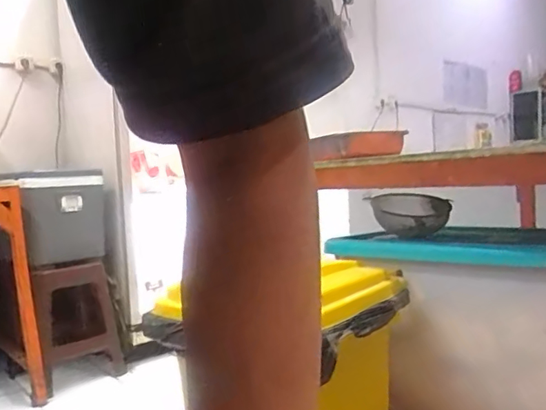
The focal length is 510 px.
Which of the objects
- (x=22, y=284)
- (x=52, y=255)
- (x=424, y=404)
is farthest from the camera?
(x=52, y=255)

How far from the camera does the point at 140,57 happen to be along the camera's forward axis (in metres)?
0.238

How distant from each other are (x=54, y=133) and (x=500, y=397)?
225.7 cm

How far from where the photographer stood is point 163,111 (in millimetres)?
234

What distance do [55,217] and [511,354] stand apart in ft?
5.511

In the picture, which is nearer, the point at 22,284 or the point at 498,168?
the point at 498,168

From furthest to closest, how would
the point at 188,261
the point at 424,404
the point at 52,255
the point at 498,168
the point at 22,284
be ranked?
the point at 52,255
the point at 22,284
the point at 424,404
the point at 498,168
the point at 188,261

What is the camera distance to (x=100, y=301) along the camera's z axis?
2.109m

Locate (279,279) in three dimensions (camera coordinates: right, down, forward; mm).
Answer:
(3, 35, 245)

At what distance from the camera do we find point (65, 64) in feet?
8.571

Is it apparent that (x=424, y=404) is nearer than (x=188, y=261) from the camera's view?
No

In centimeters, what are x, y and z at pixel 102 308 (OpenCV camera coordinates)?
(-69.6, 42.3, 209.2)

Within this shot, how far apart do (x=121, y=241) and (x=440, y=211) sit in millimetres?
1363

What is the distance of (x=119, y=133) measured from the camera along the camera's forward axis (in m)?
2.186

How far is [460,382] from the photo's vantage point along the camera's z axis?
1154mm

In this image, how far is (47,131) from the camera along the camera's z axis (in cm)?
251.4

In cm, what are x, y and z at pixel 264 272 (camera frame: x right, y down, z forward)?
(-0.4, 3.2, 24.3)

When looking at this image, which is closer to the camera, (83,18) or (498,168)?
(83,18)

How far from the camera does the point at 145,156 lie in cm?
258.2

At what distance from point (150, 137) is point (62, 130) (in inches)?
99.59

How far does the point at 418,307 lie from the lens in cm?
126.0

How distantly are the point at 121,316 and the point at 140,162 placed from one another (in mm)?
796

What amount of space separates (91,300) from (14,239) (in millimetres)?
426
